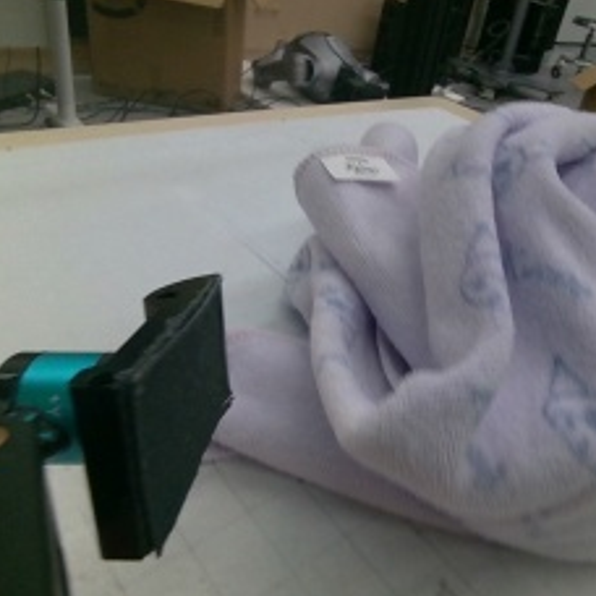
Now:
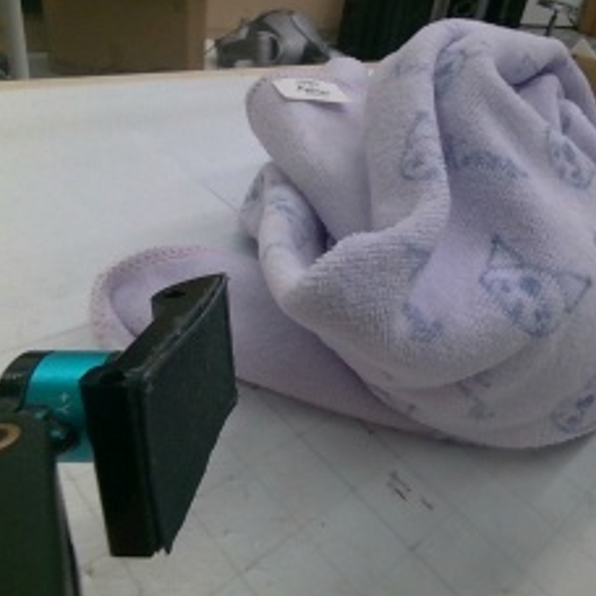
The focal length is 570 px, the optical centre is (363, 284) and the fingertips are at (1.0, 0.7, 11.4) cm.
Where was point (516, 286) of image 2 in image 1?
[581, 420]
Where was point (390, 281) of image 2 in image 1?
[455, 427]
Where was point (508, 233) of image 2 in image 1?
[571, 356]
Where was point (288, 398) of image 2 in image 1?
[334, 495]
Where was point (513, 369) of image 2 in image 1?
[575, 503]
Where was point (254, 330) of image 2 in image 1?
[301, 425]
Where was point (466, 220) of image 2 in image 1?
[526, 338]
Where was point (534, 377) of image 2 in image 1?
out of view
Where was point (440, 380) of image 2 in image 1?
[500, 515]
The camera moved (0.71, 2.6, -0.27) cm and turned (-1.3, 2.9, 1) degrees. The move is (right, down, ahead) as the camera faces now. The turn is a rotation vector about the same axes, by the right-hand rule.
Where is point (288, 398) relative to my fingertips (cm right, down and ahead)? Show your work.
In image 1: (334, 495)
Lens distortion: small
With the camera's turn undone = (334, 495) rotated by (1.3, -2.9, -1) degrees = (309, 482)
Parallax in y = 482 - 398 = 84 px
Pixels from centre = 482 - 284 = 198 px
Depth = (focal length · move down - pixels from centre · move ahead) / parallax = (570 · 2.6 - 198 · (-0.27)) / 84 = (1482 - (-53.46)) / 84 = 1535.46 / 84 = 18.3 cm
Right of the camera = (x - centre x) · depth / focal length = (288 - 363) · 18.3 / 570 = -2.4 cm
Down from the camera = (y - centre y) · depth / focal length = (398 - 284) · 18.3 / 570 = 3.7 cm
From the fingertips = (right, down, depth) - fingertips = (-2.4, 3.7, 18.3) - (1.0, 0.7, 11.4) = (-3.4, 3.0, 6.9) cm
Is that point where the fingertips would close? no
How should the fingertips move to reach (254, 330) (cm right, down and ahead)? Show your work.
In image 1: (301, 425)
Lens distortion: small
With the camera's turn undone = (301, 425) rotated by (1.3, -2.9, -1) degrees = (274, 414)
Parallax in y = 414 - 330 = 84 px
Pixels from centre = 414 - 284 = 130 px
Depth = (focal length · move down - pixels from centre · move ahead) / parallax = (570 · 2.6 - 130 · (-0.27)) / 84 = (1482 - (-35.1)) / 84 = 1517.1 / 84 = 18.1 cm
Right of the camera = (x - centre x) · depth / focal length = (254 - 363) · 18.1 / 570 = -3.5 cm
Down from the camera = (y - centre y) · depth / focal length = (330 - 284) · 18.1 / 570 = 1.5 cm
From the fingertips = (right, down, depth) - fingertips = (-3.5, 1.5, 18.1) - (1.0, 0.7, 11.4) = (-4.5, 0.8, 6.7) cm
Is that point where the fingertips would close? no
